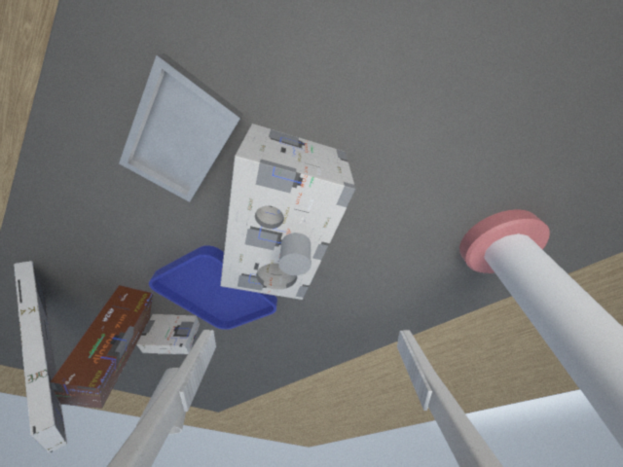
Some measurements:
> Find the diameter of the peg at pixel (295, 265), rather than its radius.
0.026 m
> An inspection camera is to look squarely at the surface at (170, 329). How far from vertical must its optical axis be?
90 deg
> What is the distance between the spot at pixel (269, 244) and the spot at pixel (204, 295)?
0.215 m
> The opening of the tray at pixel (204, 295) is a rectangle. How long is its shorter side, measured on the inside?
0.113 m
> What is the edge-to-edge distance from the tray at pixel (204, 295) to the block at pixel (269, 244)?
0.026 m
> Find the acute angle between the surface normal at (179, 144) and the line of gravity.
0 deg
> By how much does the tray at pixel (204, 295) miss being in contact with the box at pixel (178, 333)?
0.024 m
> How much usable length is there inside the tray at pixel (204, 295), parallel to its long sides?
0.144 m
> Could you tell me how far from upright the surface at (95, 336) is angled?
0 deg
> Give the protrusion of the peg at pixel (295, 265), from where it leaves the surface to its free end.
0.025 m
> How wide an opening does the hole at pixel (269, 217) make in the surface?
0.024 m
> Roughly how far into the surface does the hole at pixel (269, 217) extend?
0.021 m
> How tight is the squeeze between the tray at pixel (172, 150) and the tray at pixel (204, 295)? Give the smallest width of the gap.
0.074 m
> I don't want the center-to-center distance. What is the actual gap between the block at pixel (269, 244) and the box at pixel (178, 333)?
0.195 m
